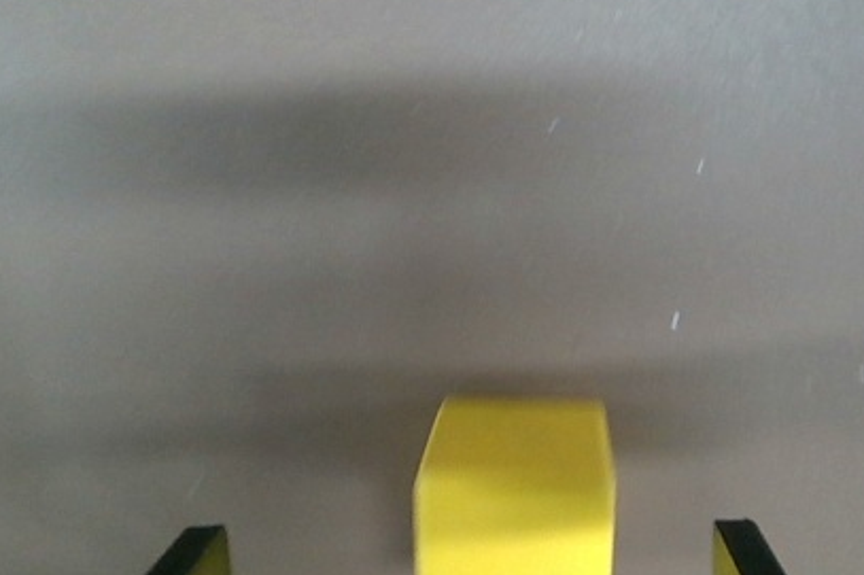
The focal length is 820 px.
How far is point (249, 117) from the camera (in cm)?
23.6
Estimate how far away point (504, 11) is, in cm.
22.7
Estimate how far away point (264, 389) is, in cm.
25.4
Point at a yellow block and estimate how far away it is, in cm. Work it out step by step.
Pixel: (514, 554)
Edges: (412, 523), (613, 529)
Span in the image = √((613 - 412)² + (529 - 523)²) = 201 px
Physical span ≈ 5.1 cm
Distance = focal length · physical span / span in the image = 820 · 5.1 / 201 = 20.8 cm
